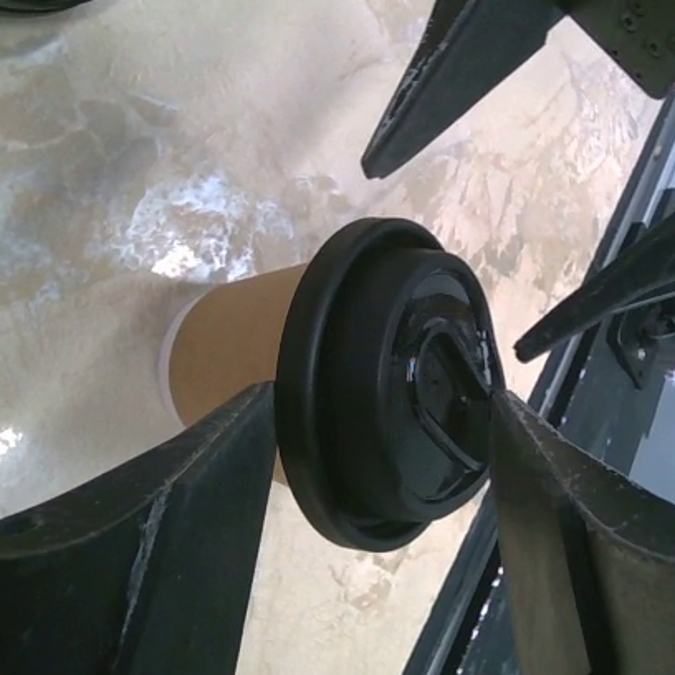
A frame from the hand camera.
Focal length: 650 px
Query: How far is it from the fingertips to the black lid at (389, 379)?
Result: Approx. 5 millimeters
